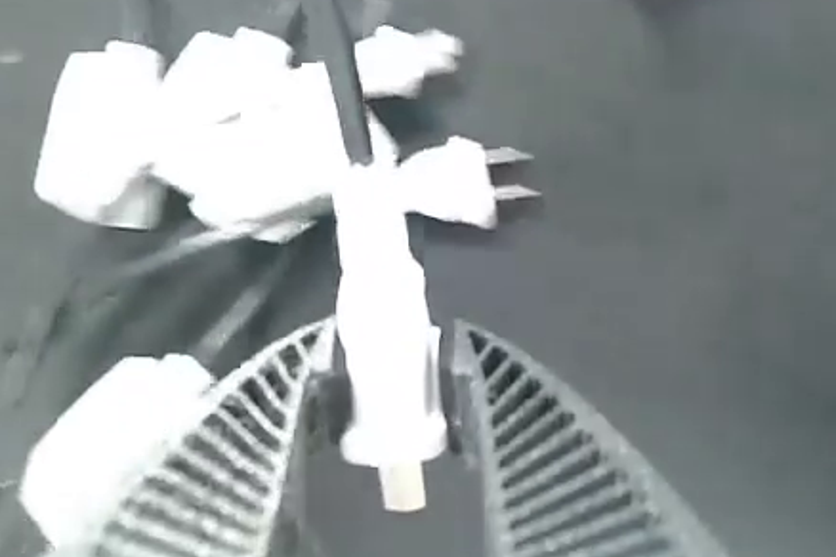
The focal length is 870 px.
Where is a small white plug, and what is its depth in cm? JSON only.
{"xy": [142, 403], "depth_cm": 24.1}
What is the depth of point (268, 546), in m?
0.088
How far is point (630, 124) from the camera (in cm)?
25.9
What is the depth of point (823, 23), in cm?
25.8
